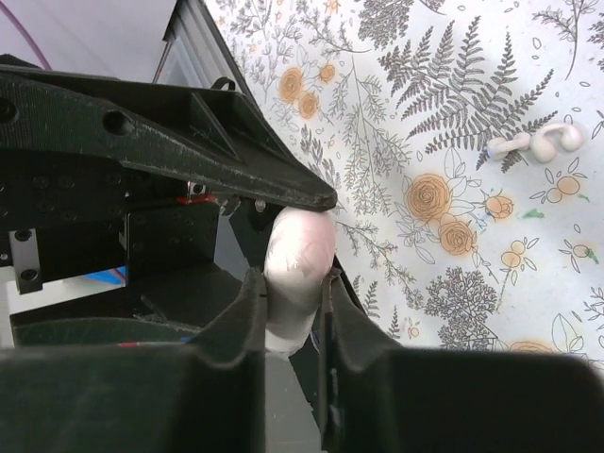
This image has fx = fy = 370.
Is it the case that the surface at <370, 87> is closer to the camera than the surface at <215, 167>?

No.

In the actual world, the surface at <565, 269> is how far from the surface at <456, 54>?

Close to 179 millimetres.

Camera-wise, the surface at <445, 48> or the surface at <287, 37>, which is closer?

Pretty sure it's the surface at <445, 48>.

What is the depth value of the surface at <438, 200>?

Somewhere near 304 millimetres.

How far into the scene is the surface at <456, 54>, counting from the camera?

289 millimetres or so.

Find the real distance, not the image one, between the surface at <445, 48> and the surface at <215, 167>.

I'd say 252 millimetres.

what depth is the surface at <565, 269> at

I'd estimate 242 millimetres.

